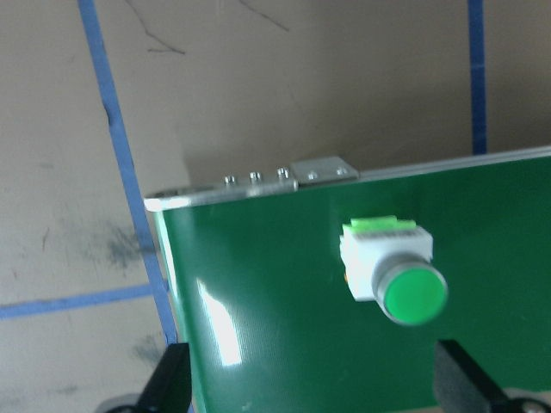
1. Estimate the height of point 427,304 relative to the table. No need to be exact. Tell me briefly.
Measured up from the table, point 427,304 is at 0.04 meters.
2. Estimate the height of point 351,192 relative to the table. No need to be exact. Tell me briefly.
Point 351,192 is 0.00 meters above the table.
